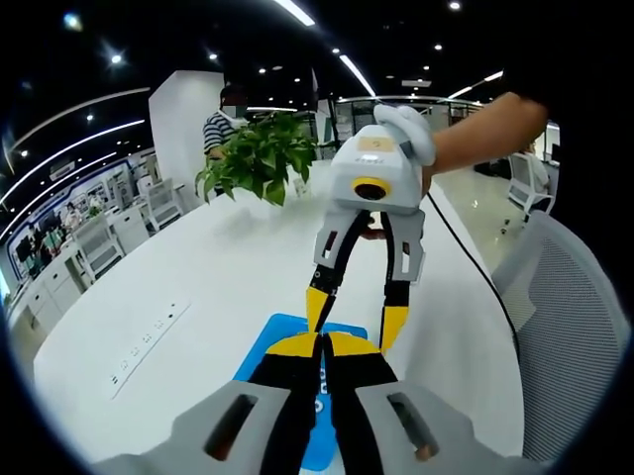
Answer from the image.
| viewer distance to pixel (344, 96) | 494 centimeters |
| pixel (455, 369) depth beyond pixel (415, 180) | 5 centimeters |
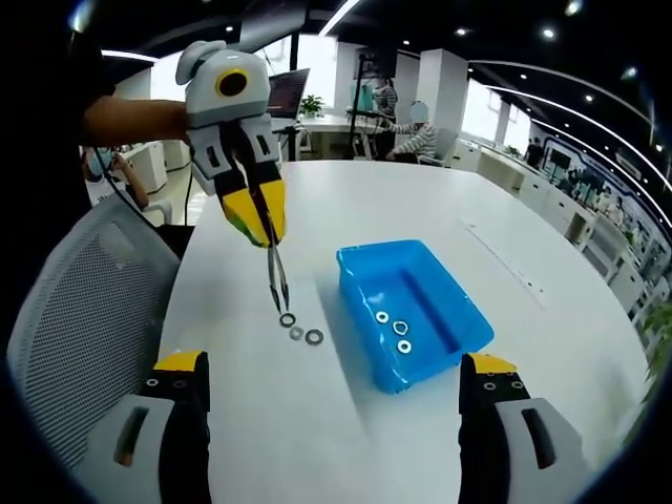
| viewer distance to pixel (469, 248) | 38 centimeters |
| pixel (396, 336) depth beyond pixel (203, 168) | 9 centimeters |
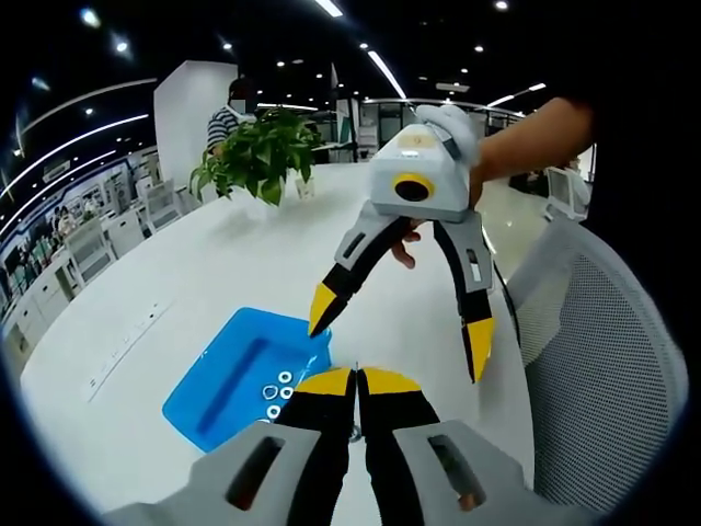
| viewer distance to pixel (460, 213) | 15 centimeters |
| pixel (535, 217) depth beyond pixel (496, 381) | 269 centimeters |
